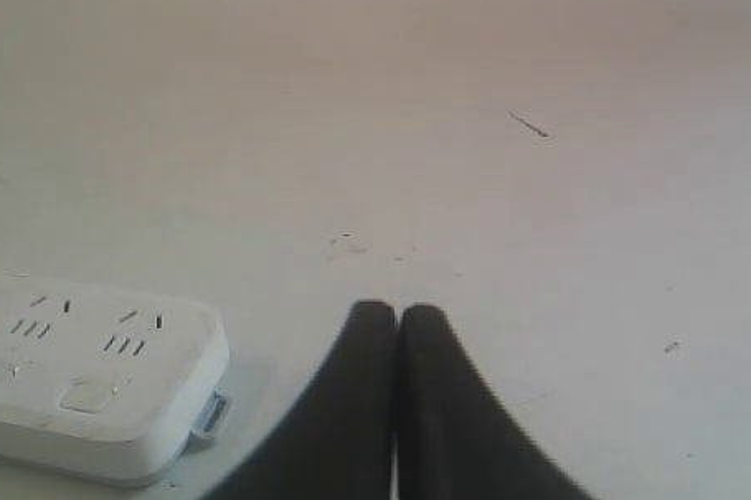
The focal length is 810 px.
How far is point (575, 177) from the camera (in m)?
0.438
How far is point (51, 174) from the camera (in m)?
0.468
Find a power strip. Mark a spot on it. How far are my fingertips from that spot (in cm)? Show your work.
Where the fingertips would meet: at (394, 353), depth ≈ 12.0 cm
Power strip: at (78, 380), depth ≈ 29.4 cm
Forward = object depth − fingertip depth = 29.4 − 12.0 = 17.4 cm
Right of the fingertips ≈ -11.4 cm
Down from the fingertips ≈ 5.5 cm
Straight-line distance = √(forward² + right² + down²) = √(17.4² + (-11.4)² + 5.5²) = 21.5 cm
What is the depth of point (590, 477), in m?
0.290
